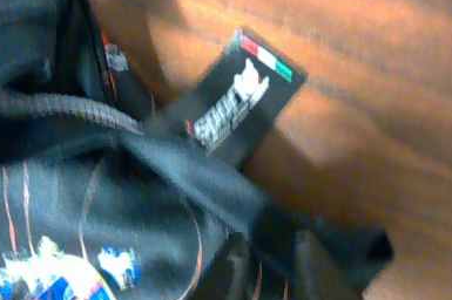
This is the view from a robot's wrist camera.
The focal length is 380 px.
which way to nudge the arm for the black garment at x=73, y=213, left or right Left, as far as I can tell.
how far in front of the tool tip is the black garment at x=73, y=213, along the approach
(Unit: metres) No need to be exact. 0.03 metres or so.
